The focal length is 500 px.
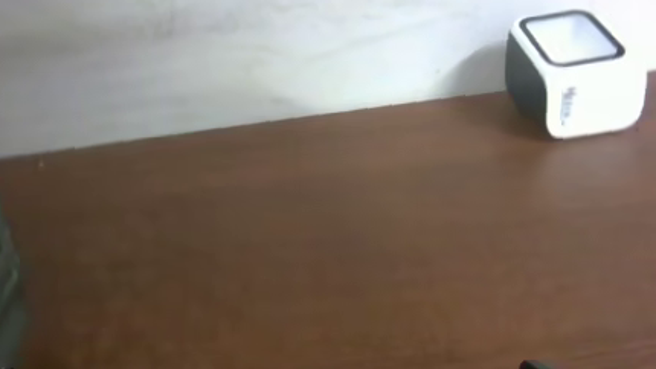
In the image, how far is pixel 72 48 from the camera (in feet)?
1.849

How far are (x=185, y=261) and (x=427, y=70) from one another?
0.373 meters

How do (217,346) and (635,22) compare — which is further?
(635,22)

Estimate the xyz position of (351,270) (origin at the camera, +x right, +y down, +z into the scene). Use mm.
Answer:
(16, 64, 366)

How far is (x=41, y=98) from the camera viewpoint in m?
0.590

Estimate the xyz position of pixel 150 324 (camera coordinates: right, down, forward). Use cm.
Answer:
(-12.6, 9.8, 33.3)

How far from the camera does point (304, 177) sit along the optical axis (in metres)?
0.492

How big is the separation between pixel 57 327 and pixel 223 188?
205 mm

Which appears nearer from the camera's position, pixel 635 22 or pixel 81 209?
pixel 81 209

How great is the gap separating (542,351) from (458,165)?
223 mm

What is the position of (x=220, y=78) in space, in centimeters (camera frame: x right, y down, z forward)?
(-13.1, -12.7, 59.5)

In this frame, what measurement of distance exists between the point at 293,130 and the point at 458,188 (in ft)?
0.729

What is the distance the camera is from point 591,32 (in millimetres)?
524

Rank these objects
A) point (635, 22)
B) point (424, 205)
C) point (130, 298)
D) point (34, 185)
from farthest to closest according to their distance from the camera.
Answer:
point (635, 22), point (34, 185), point (424, 205), point (130, 298)

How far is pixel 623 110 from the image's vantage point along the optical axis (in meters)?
0.497

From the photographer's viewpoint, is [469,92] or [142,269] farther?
[469,92]

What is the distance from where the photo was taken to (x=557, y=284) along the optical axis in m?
0.337

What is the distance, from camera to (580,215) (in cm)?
40.0

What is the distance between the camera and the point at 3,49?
1.828ft

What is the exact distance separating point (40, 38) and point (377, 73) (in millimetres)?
398

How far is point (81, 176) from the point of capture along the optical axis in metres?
0.547

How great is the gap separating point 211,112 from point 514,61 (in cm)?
34.8

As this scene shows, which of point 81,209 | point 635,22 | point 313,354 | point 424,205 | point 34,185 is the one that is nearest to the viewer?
point 313,354
